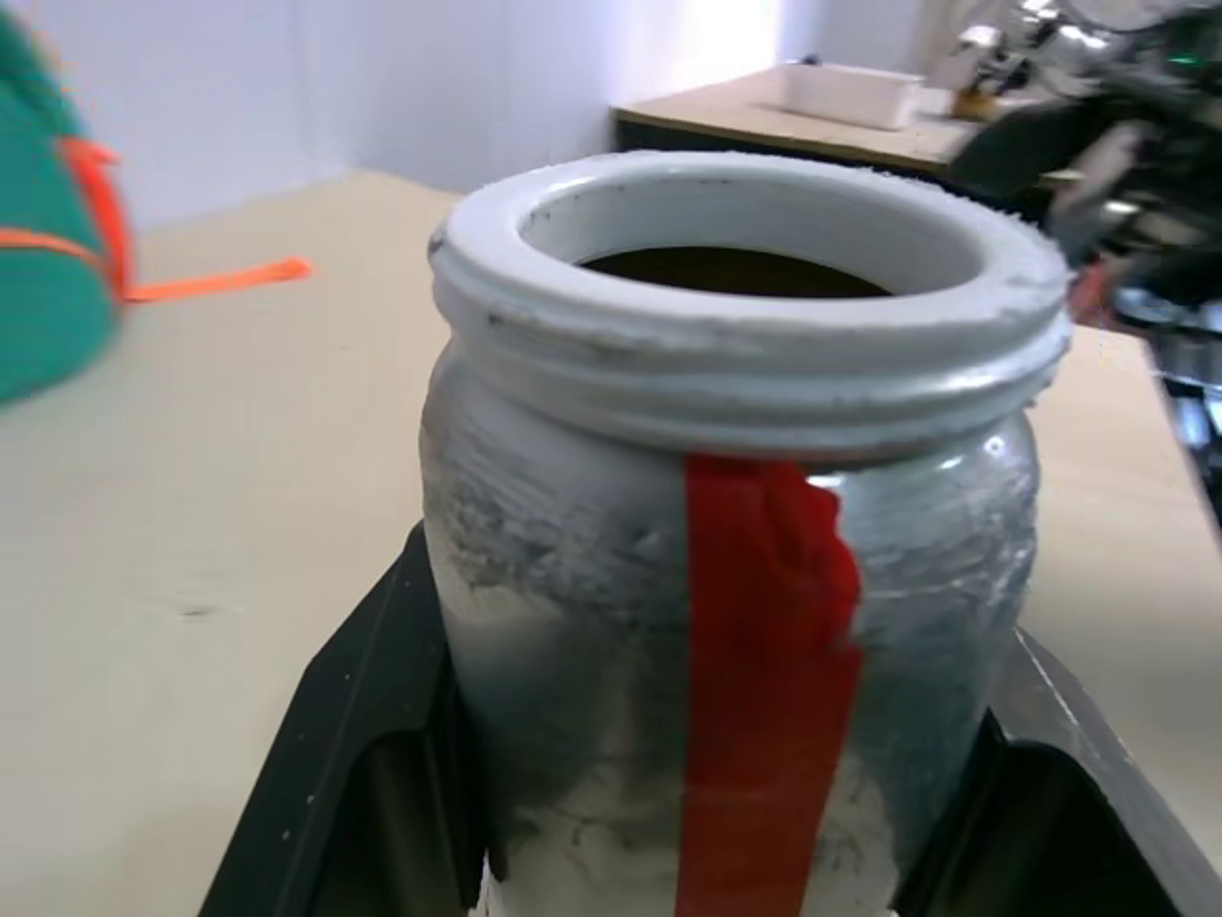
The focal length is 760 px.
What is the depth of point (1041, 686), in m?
0.064
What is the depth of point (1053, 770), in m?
0.058
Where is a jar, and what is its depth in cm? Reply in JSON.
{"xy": [583, 381], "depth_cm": 5.2}
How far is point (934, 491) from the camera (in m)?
0.056
